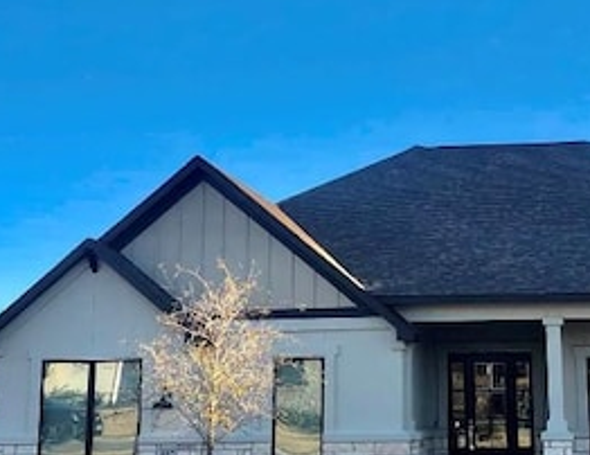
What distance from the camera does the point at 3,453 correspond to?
18.4 metres

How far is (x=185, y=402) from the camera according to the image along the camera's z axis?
14.7 meters

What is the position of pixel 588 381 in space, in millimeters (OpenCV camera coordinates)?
(5370, 2838, 18016)

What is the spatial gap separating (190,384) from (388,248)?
6.13 metres

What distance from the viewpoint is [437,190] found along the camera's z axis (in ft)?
71.6

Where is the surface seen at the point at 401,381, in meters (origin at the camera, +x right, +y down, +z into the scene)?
(1.83, 2.62, 17.15)

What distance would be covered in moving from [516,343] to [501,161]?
5.09m

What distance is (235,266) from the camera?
18.1m

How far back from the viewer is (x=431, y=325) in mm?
19388

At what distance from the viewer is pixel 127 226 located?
1862cm

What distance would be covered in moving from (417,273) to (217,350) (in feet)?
17.0

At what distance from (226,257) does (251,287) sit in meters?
1.40

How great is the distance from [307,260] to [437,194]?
16.7 ft

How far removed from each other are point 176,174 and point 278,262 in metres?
2.39

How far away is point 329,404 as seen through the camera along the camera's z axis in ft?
57.0

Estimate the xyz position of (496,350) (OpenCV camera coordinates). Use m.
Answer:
(3.98, 2.43, 19.64)

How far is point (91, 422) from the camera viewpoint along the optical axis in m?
18.1

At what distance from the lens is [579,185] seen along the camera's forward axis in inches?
828
